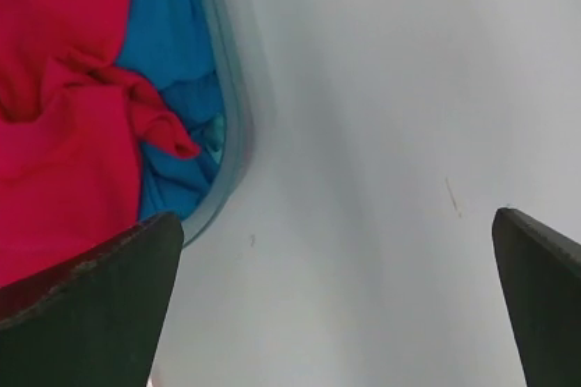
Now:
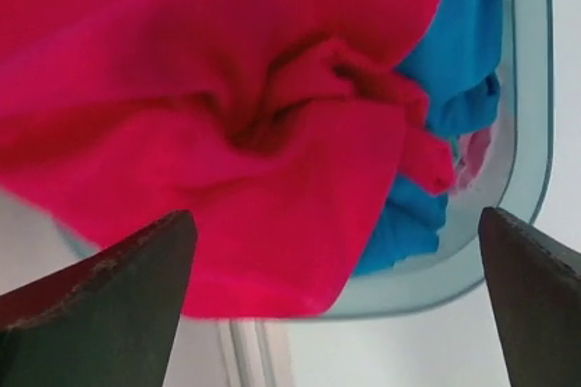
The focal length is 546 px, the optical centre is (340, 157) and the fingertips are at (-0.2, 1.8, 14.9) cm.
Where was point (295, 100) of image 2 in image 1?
[53, 91]
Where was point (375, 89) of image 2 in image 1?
[106, 79]
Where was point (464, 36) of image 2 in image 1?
[163, 40]
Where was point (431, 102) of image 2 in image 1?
[154, 88]
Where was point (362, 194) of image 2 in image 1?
[114, 156]
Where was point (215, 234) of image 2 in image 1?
[26, 209]
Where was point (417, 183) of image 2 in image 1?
[159, 148]
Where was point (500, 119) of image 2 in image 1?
[229, 107]
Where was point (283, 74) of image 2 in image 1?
[44, 75]
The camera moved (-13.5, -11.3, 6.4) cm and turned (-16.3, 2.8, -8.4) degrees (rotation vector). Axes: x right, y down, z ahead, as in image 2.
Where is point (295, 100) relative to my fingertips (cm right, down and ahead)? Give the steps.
Match in image 1: (53, 91)
Lens distortion: small
Corrected for the turn = (53, 91) rotated by (16.3, -2.8, 8.4) degrees = (15, -132)
Shift in x = 15 - 295 = -280 px
Pixels from centre = 15 - 340 = -325 px
Depth = (focal length * move right - pixels from centre * move ahead) / shift = (546 * (-13.5) - (-325) * 6.4) / (-280) = (-7371 - (-2080)) / (-280) = -5291 / (-280) = 18.9 cm
Right of the camera = (x - centre x) * depth / focal length = (295 - 340) * 18.9 / 546 = -1.6 cm
Down from the camera = (y - centre y) * depth / focal length = (100 - 157) * 18.9 / 546 = -2.0 cm
Offset = (right, down, depth) - fingertips = (-1.6, -2.0, 18.9) - (-0.2, 1.8, 14.9) = (-1.4, -3.8, 4.0) cm
Is that point where the fingertips would close? no
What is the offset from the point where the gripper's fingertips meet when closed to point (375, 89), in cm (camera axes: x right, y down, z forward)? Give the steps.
Match in image 1: (106, 79)
Lens distortion: small
Corrected for the turn = (106, 79) rotated by (16.3, -2.8, 8.4) degrees = (77, -136)
Shift in x = 77 - 375 = -298 px
Pixels from centre = 77 - 340 = -263 px
Depth = (focal length * move right - pixels from centre * move ahead) / shift = (546 * (-13.5) - (-263) * 6.4) / (-298) = (-7371 - (-1683.2)) / (-298) = -5687.8 / (-298) = 19.1 cm
Right of the camera = (x - centre x) * depth / focal length = (375 - 340) * 19.1 / 546 = 1.2 cm
Down from the camera = (y - centre y) * depth / focal length = (89 - 157) * 19.1 / 546 = -2.4 cm
Offset = (right, down, depth) - fingertips = (1.2, -2.4, 19.1) - (-0.2, 1.8, 14.9) = (1.4, -4.2, 4.2) cm
Is that point where the fingertips would close? no
